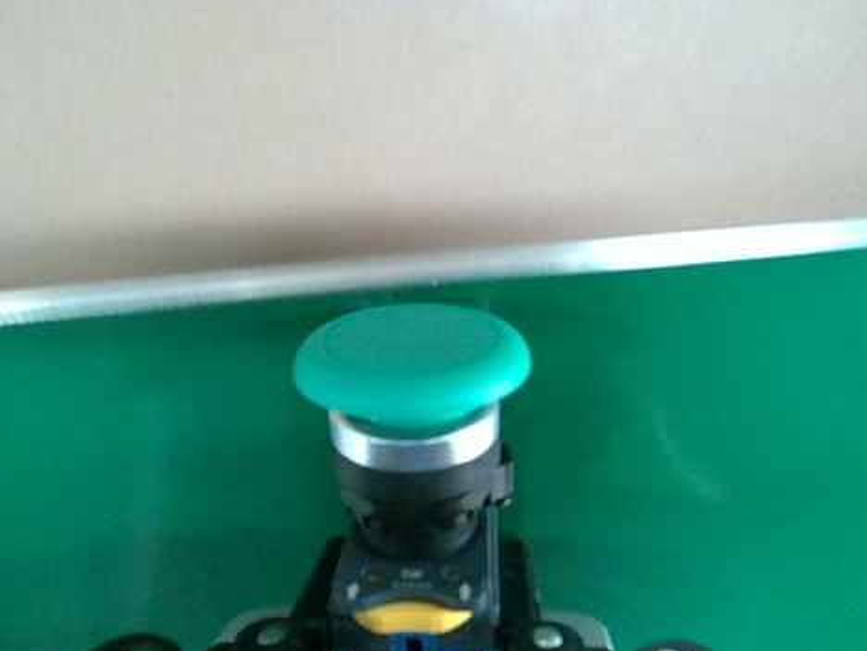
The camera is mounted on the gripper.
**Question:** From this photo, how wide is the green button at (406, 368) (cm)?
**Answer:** About 3.7 cm

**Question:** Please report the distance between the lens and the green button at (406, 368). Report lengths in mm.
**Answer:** About 110 mm

